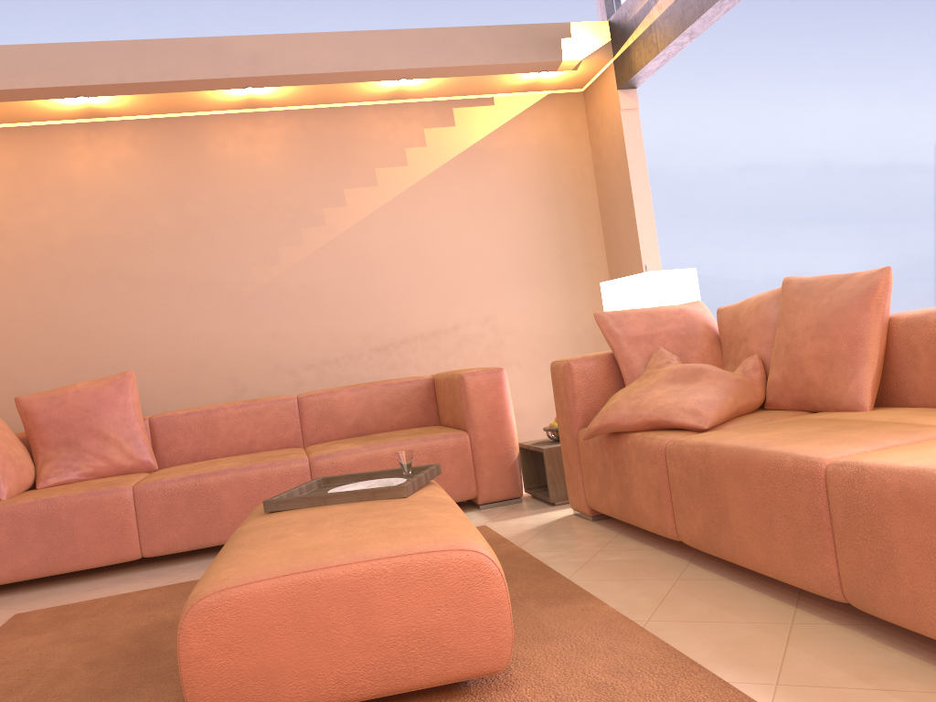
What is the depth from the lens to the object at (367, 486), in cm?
246.5
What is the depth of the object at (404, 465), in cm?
262.5
